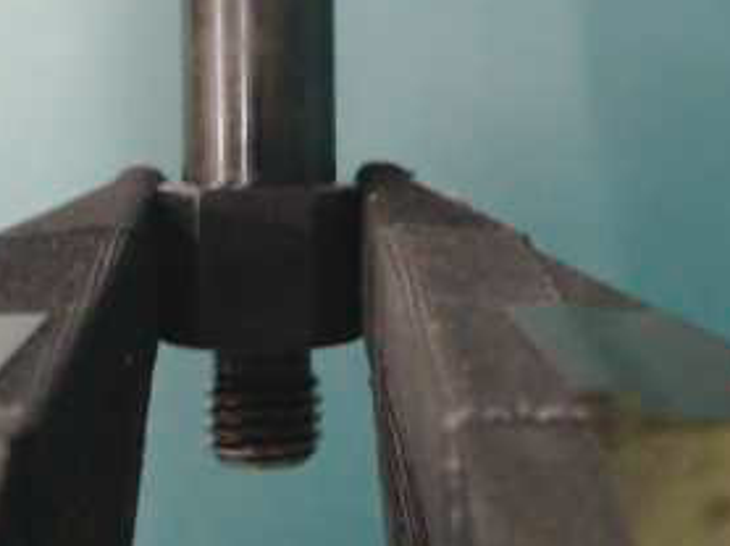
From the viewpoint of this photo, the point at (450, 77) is 27 centimeters away.
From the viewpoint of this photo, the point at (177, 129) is 27 centimeters away.
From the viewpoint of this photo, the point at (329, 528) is 24 centimeters away.
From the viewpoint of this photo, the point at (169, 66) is 27 centimeters away.
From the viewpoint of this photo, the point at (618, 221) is 26 centimeters away.
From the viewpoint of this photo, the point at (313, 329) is 15 centimeters away.
